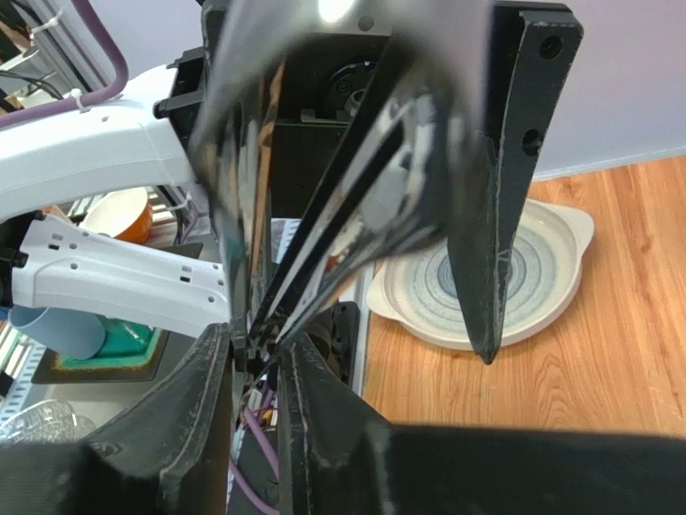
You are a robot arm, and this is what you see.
**Question:** how far away is the spot at (105, 181) from the camera in this shot
A rough figure will do.
**Answer:** 35 centimetres.

**Question:** Report the depth value at the spot at (672, 269). A rough figure will do.
**Answer:** 56 centimetres.

**Question:** Find the distance between the spot at (382, 513) and the camera. A rough figure will do.
**Answer:** 4 centimetres.

**Question:** Okay, the spot at (600, 227) versus the spot at (141, 83): which one's closer to the camera?
**Answer:** The spot at (141, 83).

**Question:** What's the distance from my viewpoint to the spot at (592, 309)? A rough figure will do.
**Answer:** 55 centimetres.

**Question:** What depth would a depth sensor at the camera report for the spot at (554, 379)? A rough figure will do.
**Answer:** 52 centimetres.

**Question:** Can you measure the spot at (141, 83) to the spot at (105, 181)? A rough figure will do.
**Answer:** 6 centimetres.

